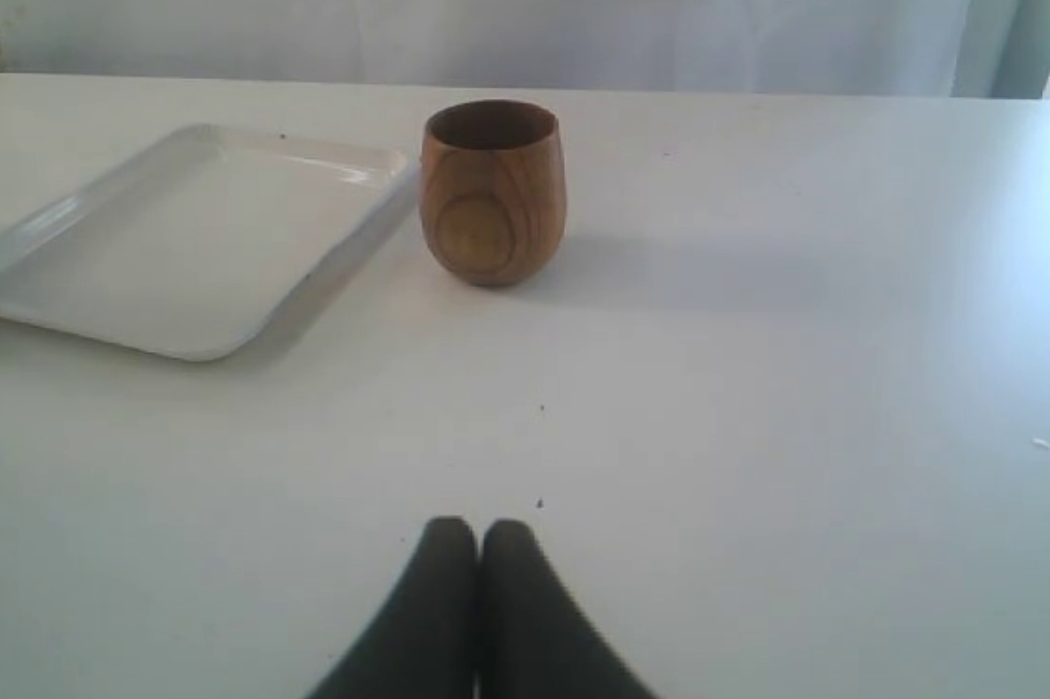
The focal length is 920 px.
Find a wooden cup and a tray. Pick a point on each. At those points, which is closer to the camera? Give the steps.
Wooden cup: at (492, 192), depth ≈ 44.3 cm
Tray: at (169, 238), depth ≈ 54.1 cm
Compare the depths: 44.3 < 54.1
Closer: wooden cup
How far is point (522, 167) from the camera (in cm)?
44.1
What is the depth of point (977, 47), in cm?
73.6
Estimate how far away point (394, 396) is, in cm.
41.0
